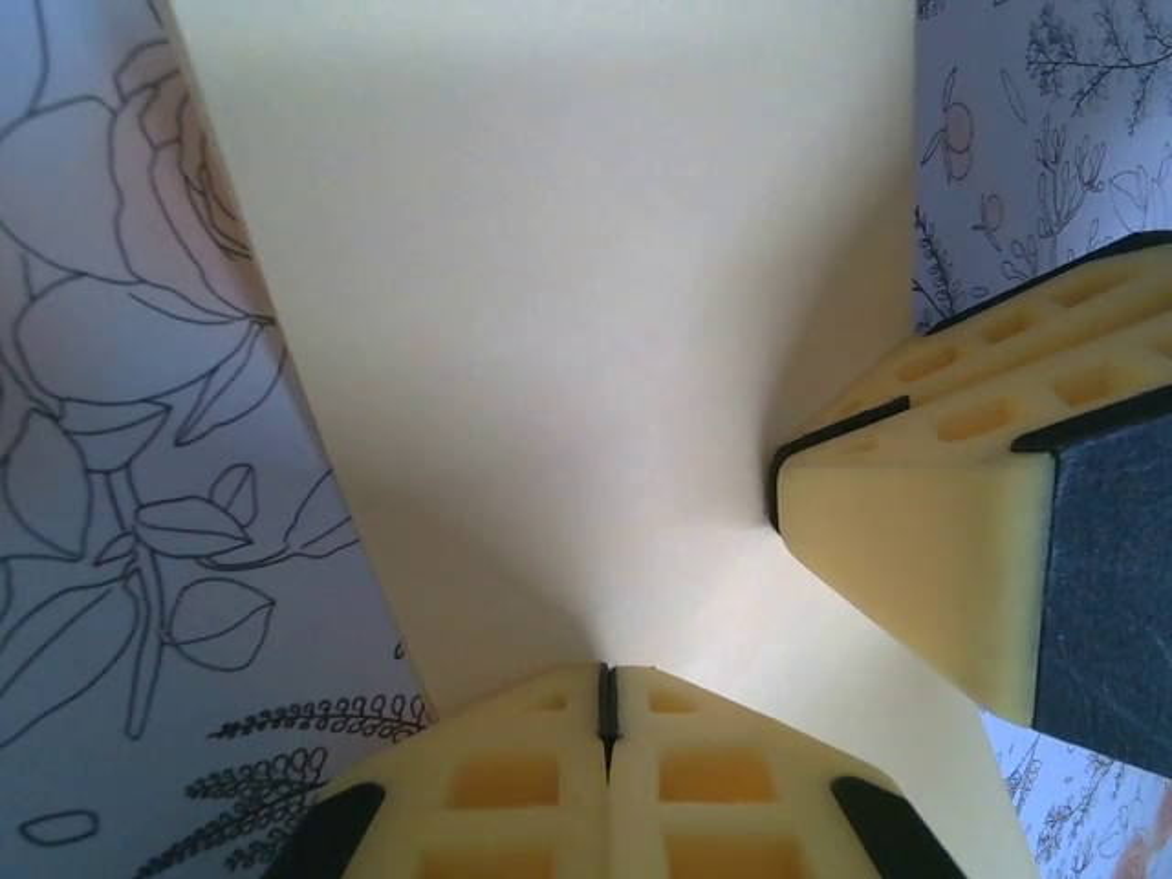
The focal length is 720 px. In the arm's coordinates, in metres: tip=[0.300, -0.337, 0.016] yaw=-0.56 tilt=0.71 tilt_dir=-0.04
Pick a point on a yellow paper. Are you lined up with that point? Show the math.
Yellow paper: at (579, 246)
Spot straight below the gripper: (595, 694)
Offset right in the image: about -0.002 m
Offset up in the image: about 0.058 m
Image right, in the arm's axes = (cos(yaw), sin(yaw)) = (cos(-0.56), sin(-0.56)) = (0.847, -0.531)
Image up, in the arm's axes = (-sin(yaw), cos(yaw)) = (0.531, 0.847)
Move = offset right * image right + offset up * image up = -0.002 * (0.847, -0.531) + 0.058 * (0.531, 0.847) = (0.029, 0.050) m
New position = tip + move = (0.300, -0.337) + (0.029, 0.050) = (0.329, -0.287) m
Length of the move = sqrt(0.029^2 + 0.050^2) = 0.058 m
Lined up (within 0.02 m)? 0.058 >= 0.02, so no
